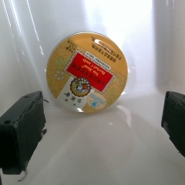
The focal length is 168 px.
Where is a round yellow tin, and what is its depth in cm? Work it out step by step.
Pixel: (86, 71)
Opposite edges: (50, 54), (122, 89)
Span in the image = √((122 - 50)² + (89 - 54)²) = 80 px
Physical span ≈ 6.8 cm
Distance = focal length × physical span / span in the image = 168 × 6.8 / 80 = 14.3 cm
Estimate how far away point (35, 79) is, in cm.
16.5
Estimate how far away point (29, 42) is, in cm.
15.4
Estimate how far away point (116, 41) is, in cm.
16.0
